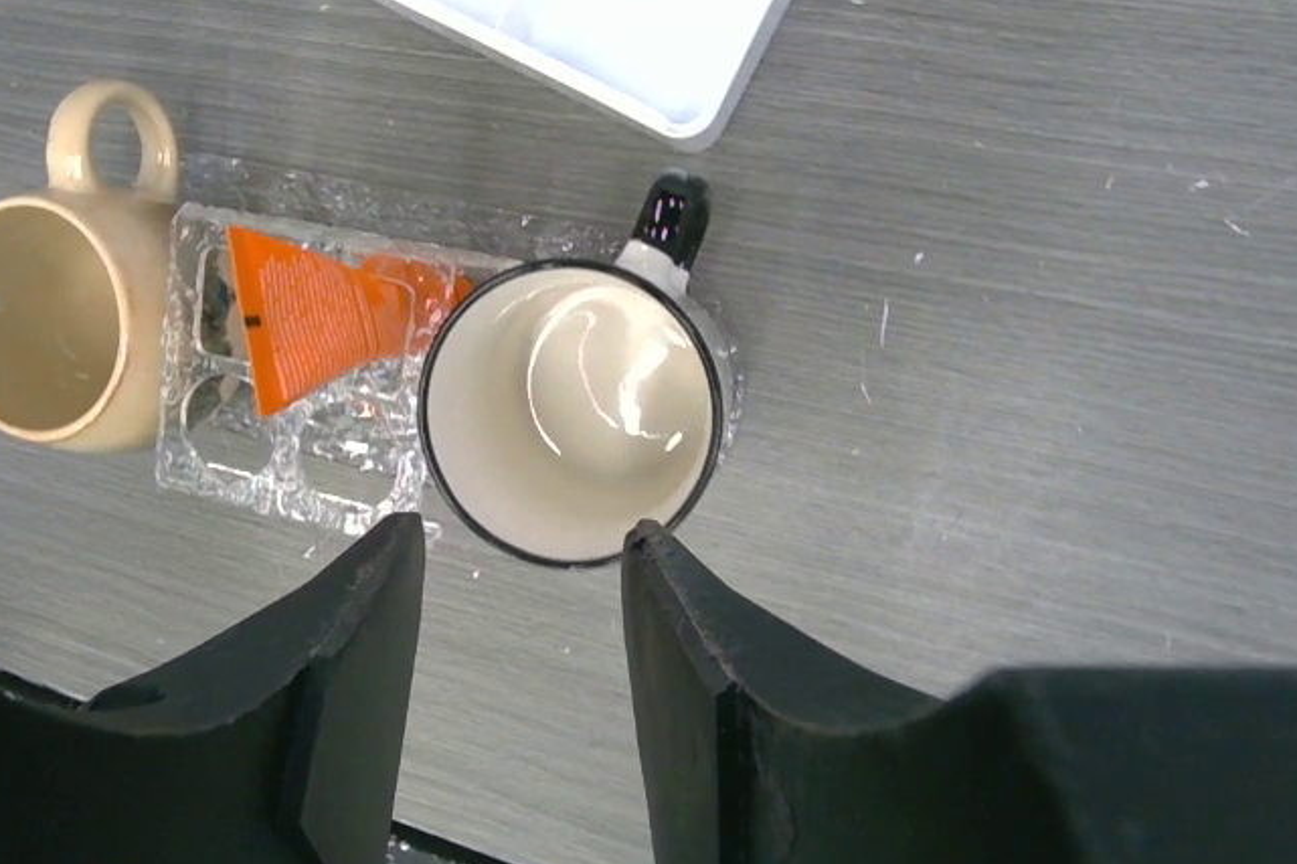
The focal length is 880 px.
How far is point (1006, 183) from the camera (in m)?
0.298
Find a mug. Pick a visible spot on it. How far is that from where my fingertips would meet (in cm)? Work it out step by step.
Where the fingertips would meet: at (515, 532), depth ≈ 14.9 cm
Mug: at (53, 282), depth ≈ 34.5 cm
Ahead = object depth − fingertip depth = 34.5 − 14.9 = 19.6 cm
Right of the fingertips ≈ -18.8 cm
Down from the fingertips ≈ -7.5 cm
Total distance = √(ahead² + right² + down²) = √(19.6² + (-18.8)² + (-7.5)²) = 28.2 cm
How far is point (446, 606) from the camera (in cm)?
38.0
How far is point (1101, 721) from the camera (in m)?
0.033
